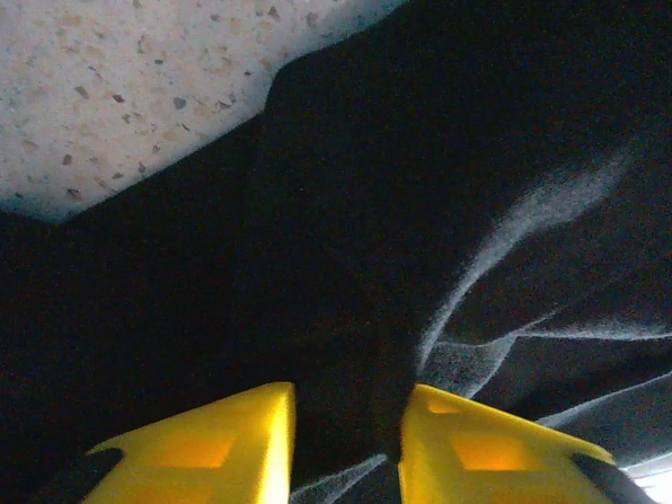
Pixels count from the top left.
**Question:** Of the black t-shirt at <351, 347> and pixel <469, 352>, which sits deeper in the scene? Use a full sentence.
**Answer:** Checking the black t-shirt at <351, 347> against pixel <469, 352>, the farther from the camera turns out to be pixel <469, 352>.

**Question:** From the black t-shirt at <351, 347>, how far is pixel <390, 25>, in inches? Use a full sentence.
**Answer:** In the real scene, the black t-shirt at <351, 347> and pixel <390, 25> are separated by 3.1 in, point to point.

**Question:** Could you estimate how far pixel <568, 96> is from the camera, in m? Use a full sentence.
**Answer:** Relative to the camera, pixel <568, 96> sits at a depth of 0.105 m.

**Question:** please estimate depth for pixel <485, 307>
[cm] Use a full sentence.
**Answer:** The z-distance from the camera to pixel <485, 307> is 13.8 cm.

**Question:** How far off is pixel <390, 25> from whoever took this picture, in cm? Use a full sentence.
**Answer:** Relative to the camera, pixel <390, 25> sits at a depth of 10.0 cm.

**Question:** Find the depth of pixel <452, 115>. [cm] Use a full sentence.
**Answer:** Along the camera's viewing axis, pixel <452, 115> is 10.5 cm out.

